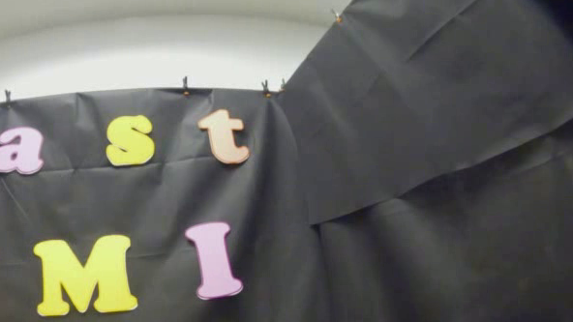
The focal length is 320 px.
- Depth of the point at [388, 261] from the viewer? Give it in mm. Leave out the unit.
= 901
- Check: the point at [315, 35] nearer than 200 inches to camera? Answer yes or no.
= yes
